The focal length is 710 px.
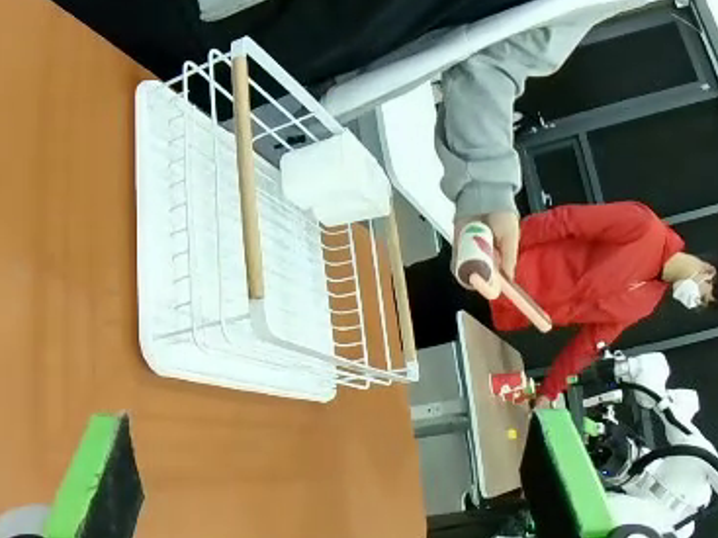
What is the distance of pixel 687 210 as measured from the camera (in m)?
3.02

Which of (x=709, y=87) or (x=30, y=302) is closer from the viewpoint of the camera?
(x=30, y=302)

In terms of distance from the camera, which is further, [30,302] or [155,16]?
[155,16]

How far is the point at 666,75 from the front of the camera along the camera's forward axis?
3.11 metres

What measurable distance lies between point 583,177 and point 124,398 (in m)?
2.96

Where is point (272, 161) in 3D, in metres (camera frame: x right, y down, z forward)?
(-0.118, -0.148, 0.964)

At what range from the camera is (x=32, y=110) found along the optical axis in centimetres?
53.9

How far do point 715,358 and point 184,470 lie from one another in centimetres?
287.8

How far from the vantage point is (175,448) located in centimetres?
61.8

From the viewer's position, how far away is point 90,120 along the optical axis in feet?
2.01

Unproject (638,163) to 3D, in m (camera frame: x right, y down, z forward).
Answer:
(1.314, -0.481, 3.126)

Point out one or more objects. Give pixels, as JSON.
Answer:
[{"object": "roller", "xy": [492, 269]}]

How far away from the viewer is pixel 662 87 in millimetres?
3111

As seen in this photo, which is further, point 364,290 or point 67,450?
point 364,290

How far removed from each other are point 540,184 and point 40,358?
9.946 ft

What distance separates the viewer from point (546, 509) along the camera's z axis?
0.417 ft

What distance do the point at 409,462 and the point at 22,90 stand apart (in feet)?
2.88

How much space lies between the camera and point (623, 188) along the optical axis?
313.9 cm
